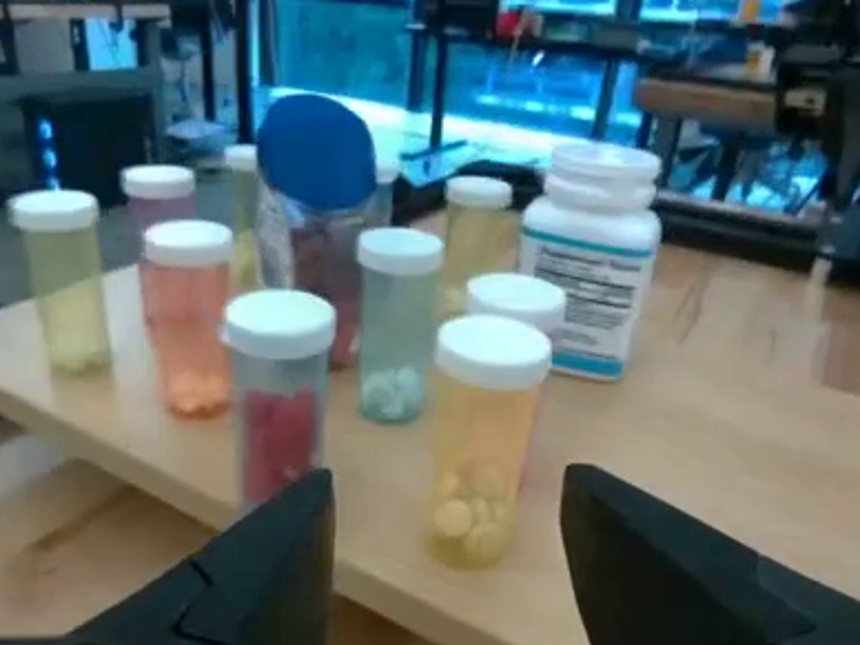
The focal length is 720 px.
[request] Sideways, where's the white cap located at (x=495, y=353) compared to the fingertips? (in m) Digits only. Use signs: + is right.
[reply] 0.015
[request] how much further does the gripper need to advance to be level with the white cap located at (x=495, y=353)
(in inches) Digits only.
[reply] 2.3
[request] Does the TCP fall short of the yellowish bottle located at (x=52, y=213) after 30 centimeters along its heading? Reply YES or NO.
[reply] NO.
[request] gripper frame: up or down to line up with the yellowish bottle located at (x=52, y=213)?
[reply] up
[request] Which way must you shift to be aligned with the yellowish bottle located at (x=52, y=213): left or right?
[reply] left
